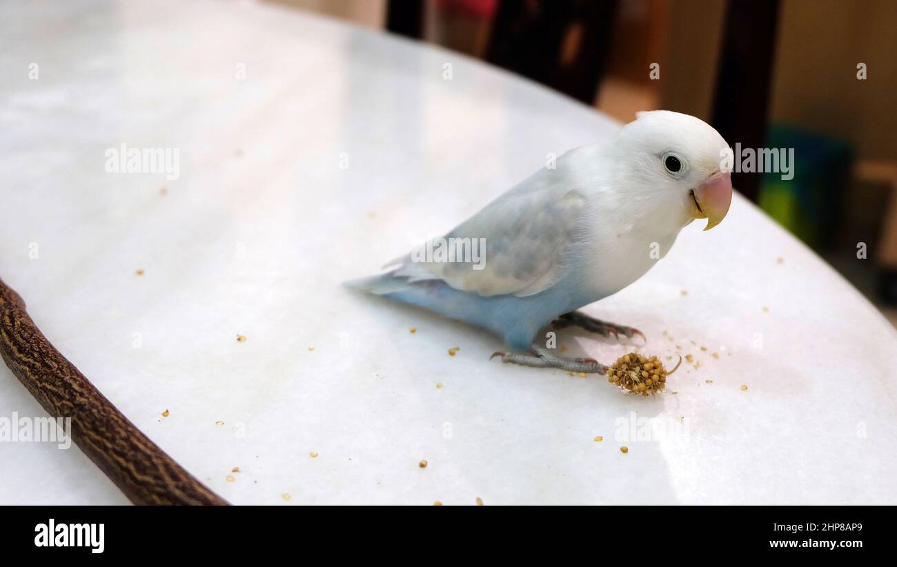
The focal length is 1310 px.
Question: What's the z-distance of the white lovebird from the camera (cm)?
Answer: 41.8

